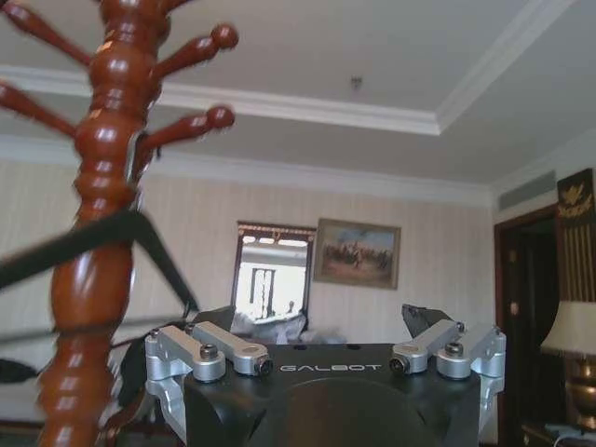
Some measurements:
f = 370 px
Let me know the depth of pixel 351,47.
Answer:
Close to 2.08 meters.
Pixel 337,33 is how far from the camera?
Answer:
Approximately 1.98 meters.
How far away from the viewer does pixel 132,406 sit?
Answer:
Somewhere near 2.43 meters.
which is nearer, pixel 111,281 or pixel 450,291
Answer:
Pixel 111,281, by the look of it.
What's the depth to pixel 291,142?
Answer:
About 3.10 meters.
